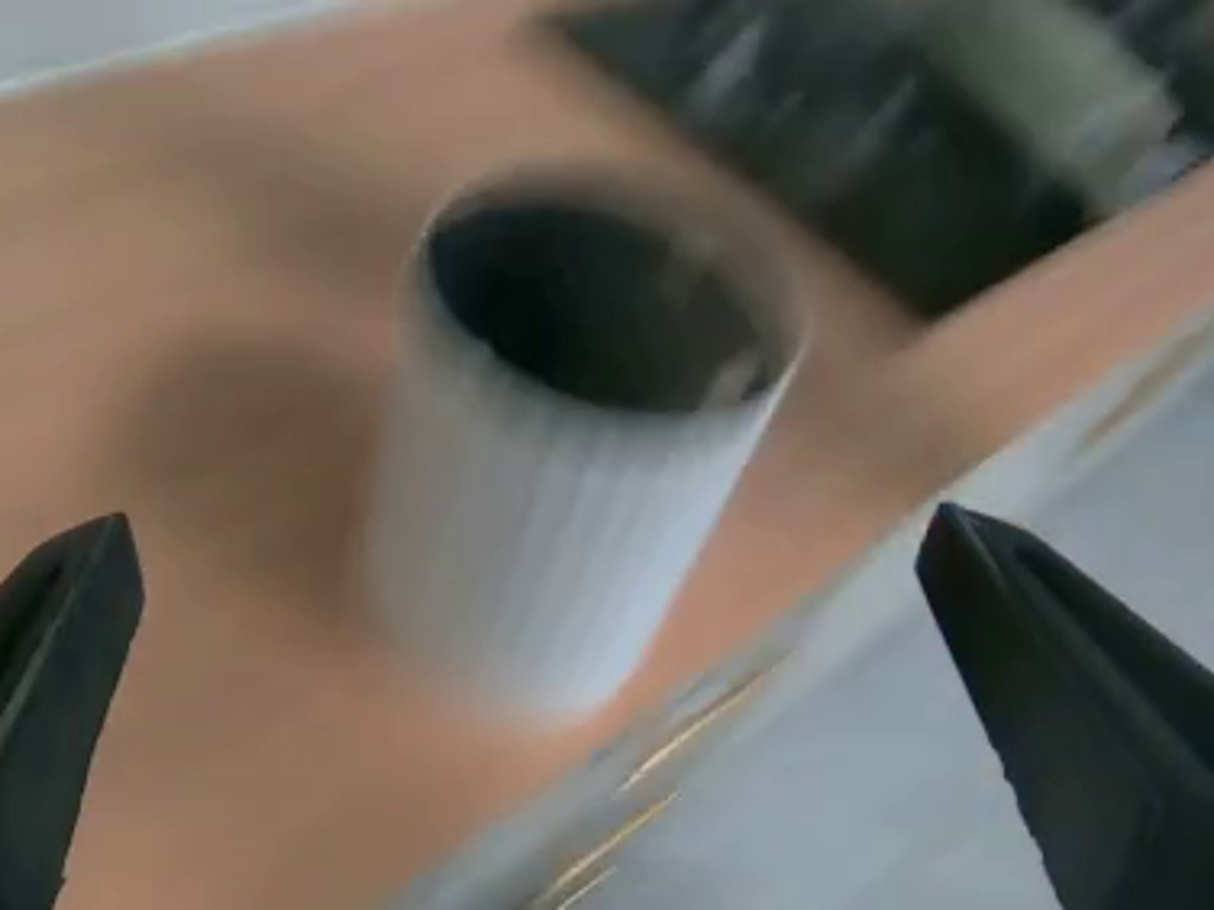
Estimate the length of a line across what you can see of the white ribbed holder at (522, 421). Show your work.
Actual size ≈ 12.7 cm
Edge pixels: (406, 363), (715, 517)
Size in pixels = sqrt((715 - 406)^2 + (517 - 363)^2) = 345 px
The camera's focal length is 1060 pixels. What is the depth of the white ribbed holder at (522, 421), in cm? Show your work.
Depth = focal length * actual size / size in pixels = 1060 * 12.7 / 345 = 39.0 cm
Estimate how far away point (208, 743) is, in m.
0.478
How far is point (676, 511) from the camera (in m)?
0.385
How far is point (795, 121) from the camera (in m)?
0.875
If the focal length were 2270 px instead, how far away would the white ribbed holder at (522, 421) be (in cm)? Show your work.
Depth = focal length * actual size / size in pixels = 2270 * 12.7 / 345 = 83.6 cm
